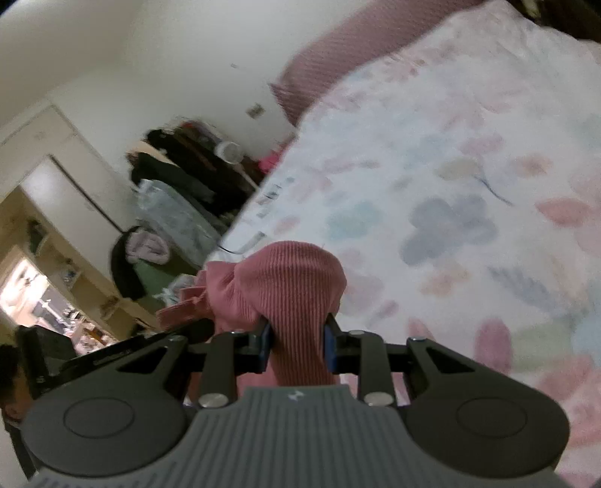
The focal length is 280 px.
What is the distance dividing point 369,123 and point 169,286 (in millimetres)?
1759

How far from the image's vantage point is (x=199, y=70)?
223.7 cm

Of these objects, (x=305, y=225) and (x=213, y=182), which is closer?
(x=305, y=225)

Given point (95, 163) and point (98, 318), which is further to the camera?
point (98, 318)

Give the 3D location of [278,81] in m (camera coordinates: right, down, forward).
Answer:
(-0.170, -1.465, 2.095)

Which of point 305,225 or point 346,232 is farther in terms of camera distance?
point 305,225

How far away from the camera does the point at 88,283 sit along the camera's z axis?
2.450 meters

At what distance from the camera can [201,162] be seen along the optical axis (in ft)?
7.808

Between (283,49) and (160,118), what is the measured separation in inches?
58.76

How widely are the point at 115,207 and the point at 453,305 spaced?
275.2 centimetres

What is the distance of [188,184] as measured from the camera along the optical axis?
2216 millimetres

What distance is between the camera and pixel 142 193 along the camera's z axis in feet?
6.522

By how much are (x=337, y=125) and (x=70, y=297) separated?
305.1 cm

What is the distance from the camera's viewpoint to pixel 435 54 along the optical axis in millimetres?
1072

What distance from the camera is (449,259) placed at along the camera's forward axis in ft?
1.243

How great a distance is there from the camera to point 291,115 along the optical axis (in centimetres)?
212.7

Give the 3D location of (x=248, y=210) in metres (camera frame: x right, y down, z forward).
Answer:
(-0.242, -0.209, 1.358)
